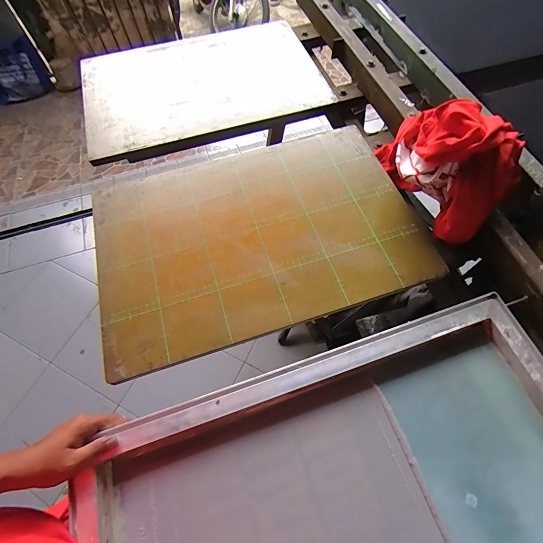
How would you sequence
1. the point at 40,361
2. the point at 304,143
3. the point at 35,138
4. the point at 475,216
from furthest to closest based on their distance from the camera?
the point at 35,138 > the point at 40,361 > the point at 304,143 > the point at 475,216

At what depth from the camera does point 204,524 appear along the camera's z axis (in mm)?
381

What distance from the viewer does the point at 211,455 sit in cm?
41.4

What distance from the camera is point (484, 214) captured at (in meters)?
0.50

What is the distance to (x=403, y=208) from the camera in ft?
1.93

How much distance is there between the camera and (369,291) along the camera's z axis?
0.52 m

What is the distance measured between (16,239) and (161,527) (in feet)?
5.87

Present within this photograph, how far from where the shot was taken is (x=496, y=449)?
40.8 centimetres

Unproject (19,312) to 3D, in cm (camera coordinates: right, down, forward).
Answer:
(-119.3, 19.6, 144.0)

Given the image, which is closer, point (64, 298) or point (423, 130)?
point (423, 130)

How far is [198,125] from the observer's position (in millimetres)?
696

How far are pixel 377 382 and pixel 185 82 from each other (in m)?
0.80

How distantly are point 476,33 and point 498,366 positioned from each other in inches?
40.54

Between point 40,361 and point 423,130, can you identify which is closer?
point 423,130

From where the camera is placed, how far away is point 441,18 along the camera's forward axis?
2.972 feet

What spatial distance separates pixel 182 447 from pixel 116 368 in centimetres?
15.6

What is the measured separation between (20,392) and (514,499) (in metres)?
1.74

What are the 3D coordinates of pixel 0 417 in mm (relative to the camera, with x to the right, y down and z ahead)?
(-1190, 640, 1335)

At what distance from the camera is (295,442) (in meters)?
0.42

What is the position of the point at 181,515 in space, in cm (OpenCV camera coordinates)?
(-11.5, 31.2, 38.7)

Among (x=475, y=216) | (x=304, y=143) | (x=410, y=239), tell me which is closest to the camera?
(x=475, y=216)

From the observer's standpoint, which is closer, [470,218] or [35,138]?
[470,218]

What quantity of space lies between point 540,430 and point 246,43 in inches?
40.83
